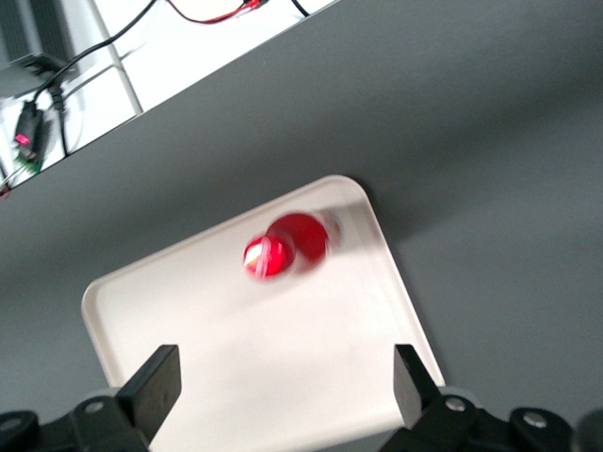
What is the true 3D distance from the tray at (226, 349) to point (234, 132), in millimetres? Write "none" for anything that's not in the picture.
Answer: 256
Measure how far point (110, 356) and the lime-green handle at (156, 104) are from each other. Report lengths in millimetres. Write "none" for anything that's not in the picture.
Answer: none
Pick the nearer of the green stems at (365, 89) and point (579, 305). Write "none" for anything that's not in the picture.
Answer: none
